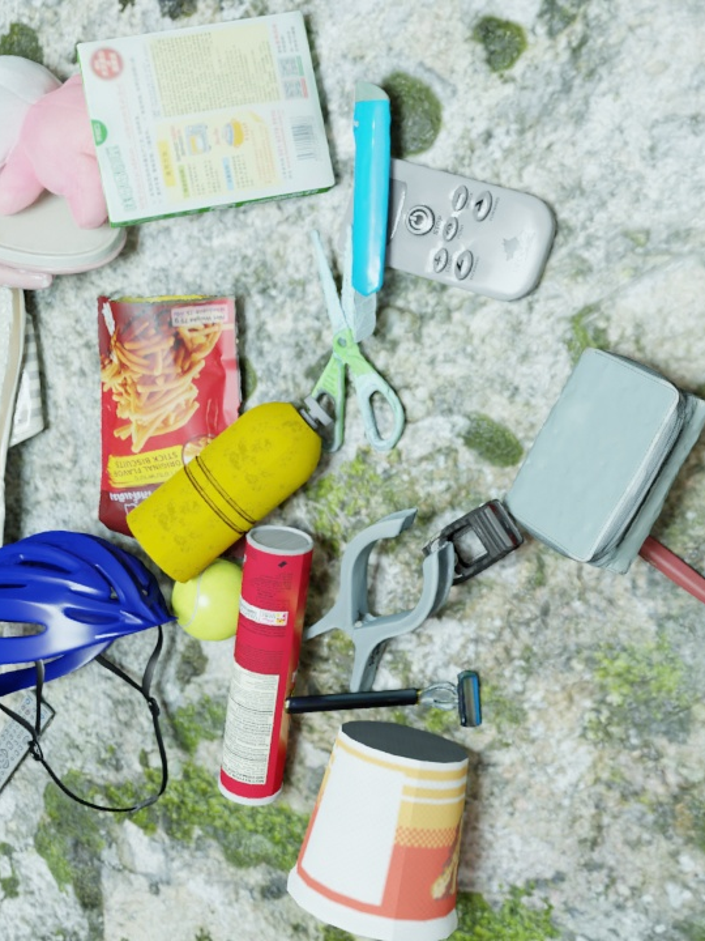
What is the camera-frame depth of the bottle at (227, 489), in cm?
89.8
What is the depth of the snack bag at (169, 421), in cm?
96.5
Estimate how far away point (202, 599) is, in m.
0.91
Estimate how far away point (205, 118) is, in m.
0.86
